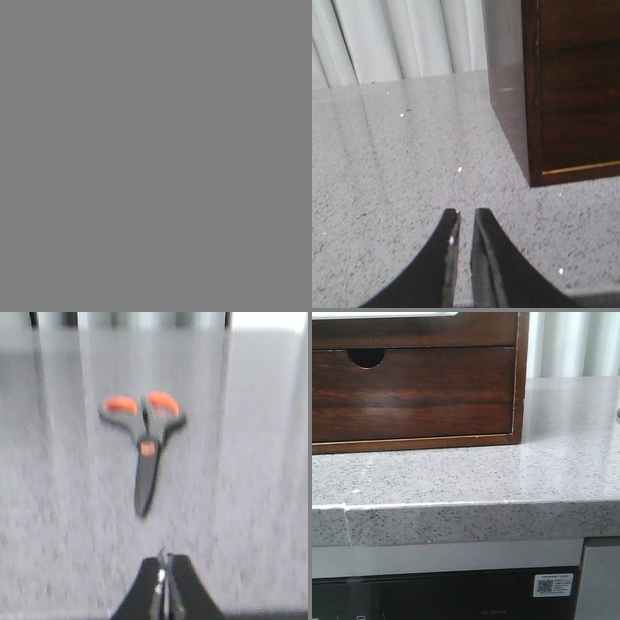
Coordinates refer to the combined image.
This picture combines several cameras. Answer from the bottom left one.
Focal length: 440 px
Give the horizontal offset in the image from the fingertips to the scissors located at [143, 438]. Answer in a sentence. My estimate is 0.6 inches to the left.
